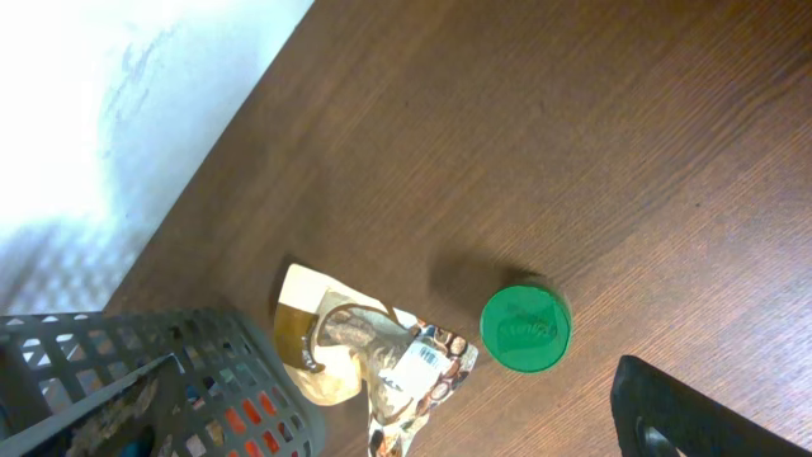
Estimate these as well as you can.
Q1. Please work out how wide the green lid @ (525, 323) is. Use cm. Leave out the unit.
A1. 6.5

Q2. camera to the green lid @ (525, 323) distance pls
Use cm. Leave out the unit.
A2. 30.5

